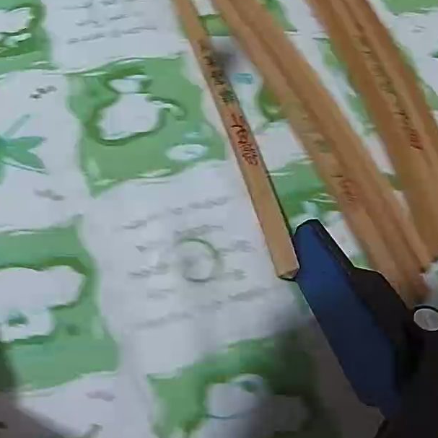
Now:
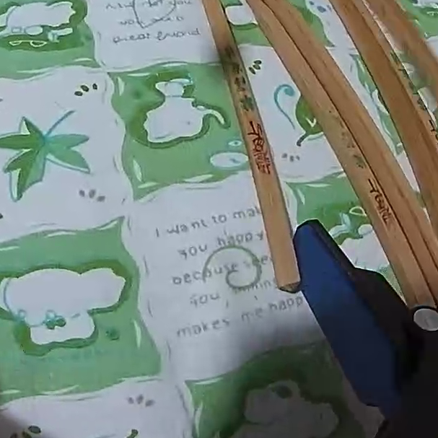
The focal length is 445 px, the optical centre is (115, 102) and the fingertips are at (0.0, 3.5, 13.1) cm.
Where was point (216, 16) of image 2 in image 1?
[177, 9]
